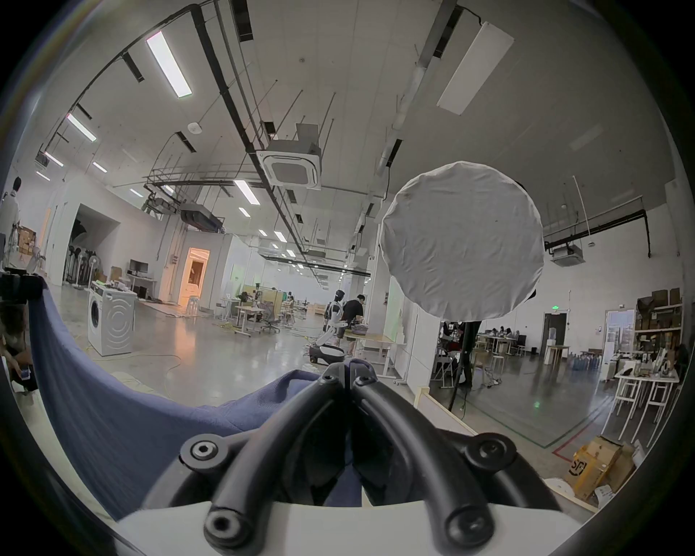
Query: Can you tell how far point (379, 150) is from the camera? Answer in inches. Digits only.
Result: 180.0
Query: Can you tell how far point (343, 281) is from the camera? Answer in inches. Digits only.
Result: 314.7
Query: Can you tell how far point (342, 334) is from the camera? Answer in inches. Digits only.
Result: 161.2
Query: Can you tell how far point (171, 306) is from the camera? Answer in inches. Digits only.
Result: 205.9
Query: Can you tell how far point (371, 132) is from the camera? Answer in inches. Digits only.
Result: 159.3
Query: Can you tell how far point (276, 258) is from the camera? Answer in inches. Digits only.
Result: 292.7
